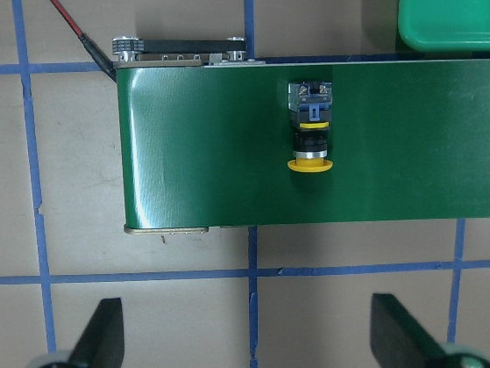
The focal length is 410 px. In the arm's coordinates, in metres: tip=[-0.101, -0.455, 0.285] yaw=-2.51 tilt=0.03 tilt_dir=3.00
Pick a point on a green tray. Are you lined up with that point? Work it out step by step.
Green tray: at (443, 11)
Where the gripper would land: (221, 189)
Offset right in the picture ≈ 0.237 m
Offset up in the picture ≈ 0.168 m
Picture right, in the arm's axes = (cos(yaw), sin(yaw)) = (cos(-2.51), sin(-2.51)) = (-0.807, -0.590)
Picture up, in the arm's axes = (-sin(yaw), cos(yaw)) = (0.590, -0.807)
Move = offset right × picture right + offset up × picture up = 0.237 × (-0.807, -0.590) + 0.168 × (0.590, -0.807) = (-0.092, -0.275) m
Target = tip + move = (-0.101, -0.455) + (-0.092, -0.275) = (-0.193, -0.730) m
Length of the move = √((-0.092)² + (-0.275)²) = 0.290 m
Lined up (within 0.02 m)? 0.290 ≥ 0.02, so no
